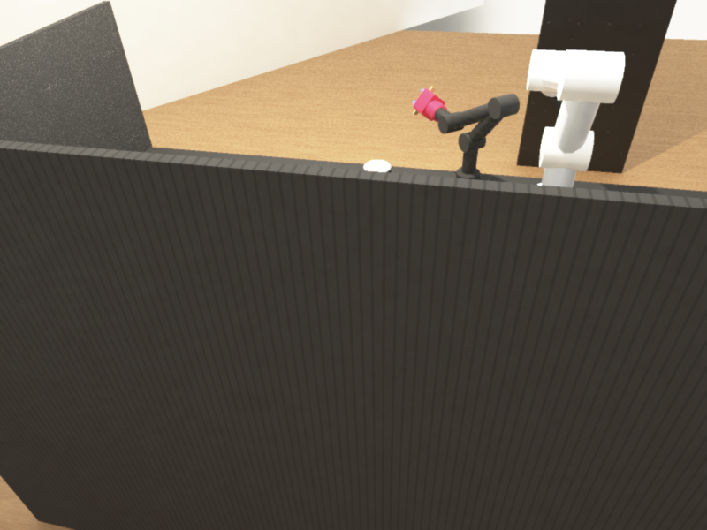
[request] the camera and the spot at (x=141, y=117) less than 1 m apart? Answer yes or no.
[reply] No
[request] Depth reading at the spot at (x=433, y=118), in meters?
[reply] Around 1.64 m
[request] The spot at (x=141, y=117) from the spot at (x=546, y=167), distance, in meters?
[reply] Around 1.31 m
